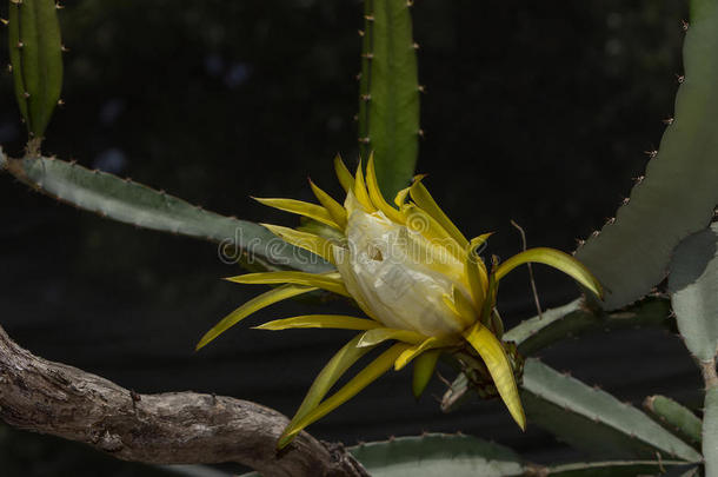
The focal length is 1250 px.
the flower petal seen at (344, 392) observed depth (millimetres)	755
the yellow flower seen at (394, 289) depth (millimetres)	756
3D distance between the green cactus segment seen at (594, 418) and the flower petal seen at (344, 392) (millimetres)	294
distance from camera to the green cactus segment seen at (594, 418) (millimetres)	973
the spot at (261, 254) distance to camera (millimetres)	963
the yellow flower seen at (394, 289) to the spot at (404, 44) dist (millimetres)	230
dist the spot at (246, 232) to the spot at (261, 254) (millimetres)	28
